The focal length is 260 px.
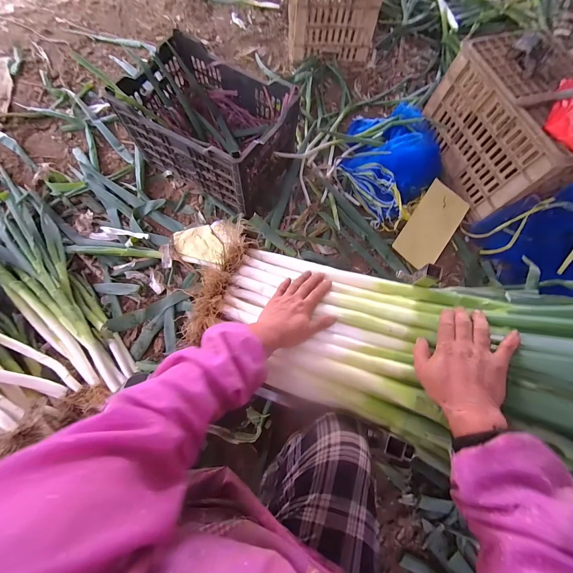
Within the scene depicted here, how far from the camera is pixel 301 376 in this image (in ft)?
1.54

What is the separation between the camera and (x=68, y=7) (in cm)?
121.7

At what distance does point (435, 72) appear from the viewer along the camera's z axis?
3.721 ft

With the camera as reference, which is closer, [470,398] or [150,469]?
[150,469]

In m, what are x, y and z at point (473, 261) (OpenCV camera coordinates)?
(0.638, -0.084, 0.886)

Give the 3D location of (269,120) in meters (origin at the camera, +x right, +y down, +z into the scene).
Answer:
(-0.059, -0.576, 0.900)

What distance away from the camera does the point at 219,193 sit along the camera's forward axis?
886 mm

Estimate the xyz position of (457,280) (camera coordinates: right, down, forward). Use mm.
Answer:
(578, -20, 880)

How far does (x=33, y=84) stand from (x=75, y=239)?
716 millimetres

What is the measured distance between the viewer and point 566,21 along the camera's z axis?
1.30 metres

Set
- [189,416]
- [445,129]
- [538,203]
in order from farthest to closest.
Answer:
[445,129], [538,203], [189,416]

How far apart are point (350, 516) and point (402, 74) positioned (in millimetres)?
1523

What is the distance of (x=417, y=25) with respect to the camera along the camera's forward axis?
1209 millimetres

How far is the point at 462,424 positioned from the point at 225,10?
5.975ft

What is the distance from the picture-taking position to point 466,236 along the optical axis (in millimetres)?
921

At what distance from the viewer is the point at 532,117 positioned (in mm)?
696

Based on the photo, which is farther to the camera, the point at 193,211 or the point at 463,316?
the point at 193,211

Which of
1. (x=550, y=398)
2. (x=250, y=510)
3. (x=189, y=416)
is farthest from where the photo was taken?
(x=250, y=510)

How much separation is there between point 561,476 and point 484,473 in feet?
0.26

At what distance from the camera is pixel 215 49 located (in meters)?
1.16

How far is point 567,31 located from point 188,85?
1846 mm

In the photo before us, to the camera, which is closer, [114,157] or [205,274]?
[205,274]

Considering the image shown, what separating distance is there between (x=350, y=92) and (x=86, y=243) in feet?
3.84
